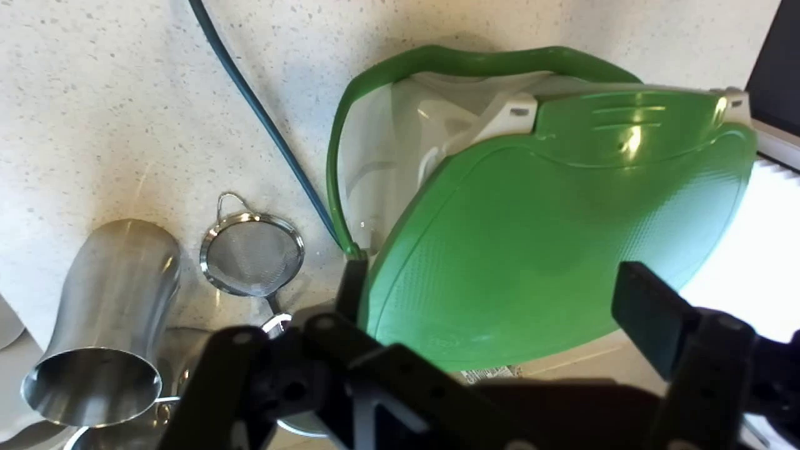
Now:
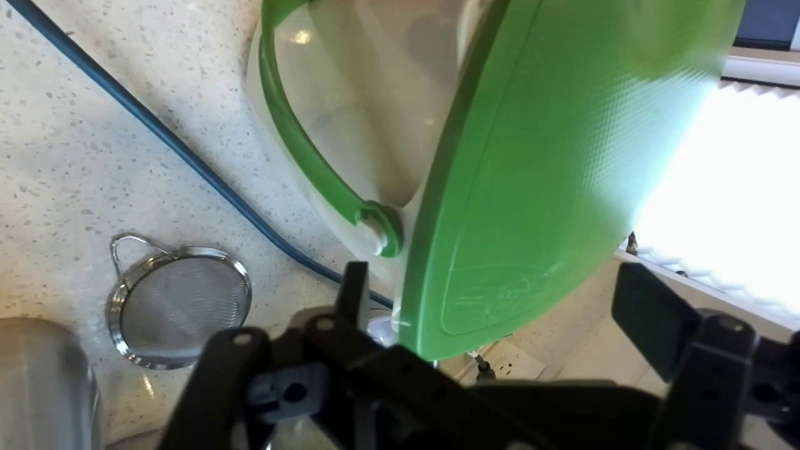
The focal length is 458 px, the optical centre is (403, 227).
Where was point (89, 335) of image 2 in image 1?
[187, 250]
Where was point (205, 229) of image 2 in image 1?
[285, 206]
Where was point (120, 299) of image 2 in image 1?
[213, 233]
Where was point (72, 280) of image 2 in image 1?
[189, 211]
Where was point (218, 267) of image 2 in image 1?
[283, 236]
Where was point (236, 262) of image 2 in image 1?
[298, 237]
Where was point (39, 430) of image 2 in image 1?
[134, 299]
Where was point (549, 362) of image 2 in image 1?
hidden
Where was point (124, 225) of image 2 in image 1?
[231, 187]
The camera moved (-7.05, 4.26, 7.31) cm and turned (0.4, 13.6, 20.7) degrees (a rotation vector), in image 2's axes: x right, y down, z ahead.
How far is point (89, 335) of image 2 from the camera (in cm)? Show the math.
Match in image 1: (187, 250)
Lens distortion: small
With the camera's turn undone = (187, 250) rotated by (-0.4, -13.6, -20.7) degrees = (64, 365)
Parallax in y = 365 - 335 = 30 px
Pixels from centre = 365 - 227 = 138 px
Depth = (focal length * move down - pixels from centre * move ahead) / parallax = (458 * 4.26 - 138 * 7.31) / 30 = (1951.08 - 1008.78) / 30 = 942.3 / 30 = 31.4 cm
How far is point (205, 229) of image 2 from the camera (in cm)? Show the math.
Match in image 1: (285, 206)
Lens distortion: small
With the camera's turn undone = (285, 206) rotated by (-0.4, -13.6, -20.7) degrees = (162, 275)
Parallax in y = 275 - 229 = 46 px
Pixels from centre = 275 - 227 = 48 px
Depth = (focal length * move down - pixels from centre * move ahead) / parallax = (458 * 4.26 - 48 * 7.31) / 46 = (1951.08 - 350.88) / 46 = 1600.2 / 46 = 34.8 cm
